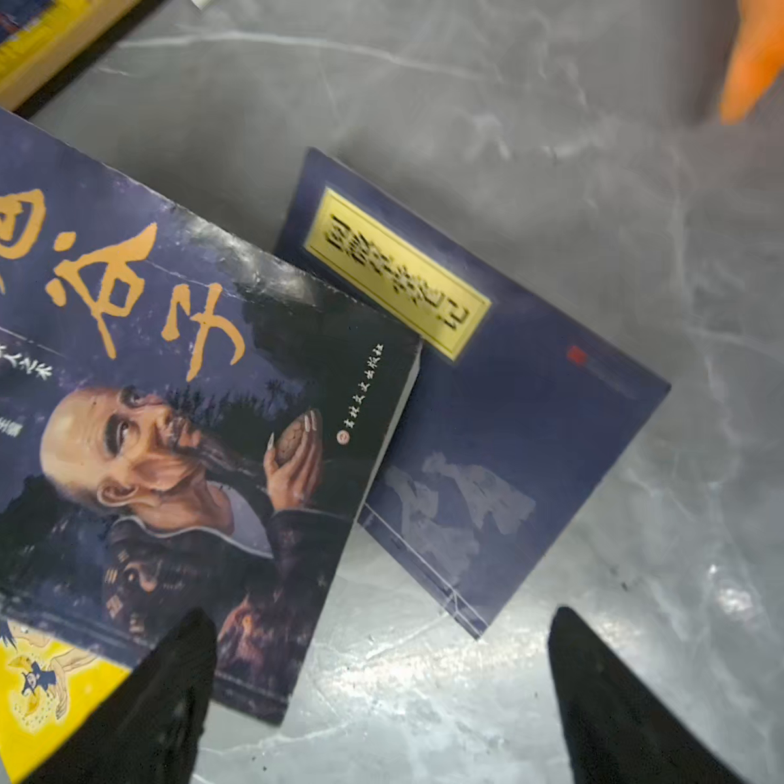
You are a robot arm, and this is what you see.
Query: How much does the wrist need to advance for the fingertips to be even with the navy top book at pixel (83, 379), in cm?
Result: 7.9
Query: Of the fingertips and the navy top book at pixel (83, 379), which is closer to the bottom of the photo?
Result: the fingertips
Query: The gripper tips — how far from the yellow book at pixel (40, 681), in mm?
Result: 295
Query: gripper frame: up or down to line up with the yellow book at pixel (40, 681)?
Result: down
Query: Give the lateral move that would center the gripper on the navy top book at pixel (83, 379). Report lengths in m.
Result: left: 0.102
